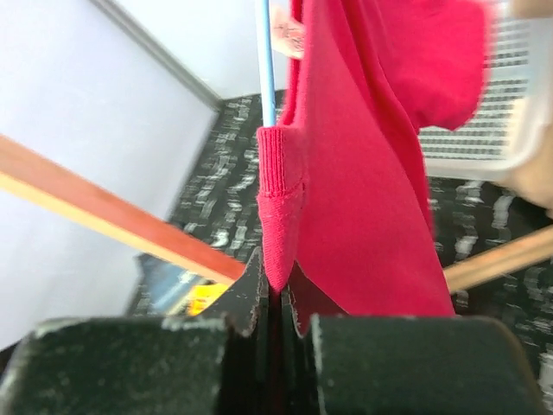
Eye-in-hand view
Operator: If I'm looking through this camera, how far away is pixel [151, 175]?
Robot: 89.2 cm.
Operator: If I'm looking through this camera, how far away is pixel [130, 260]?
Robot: 86.5 cm.
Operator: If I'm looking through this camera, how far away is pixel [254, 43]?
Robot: 74.4 cm.
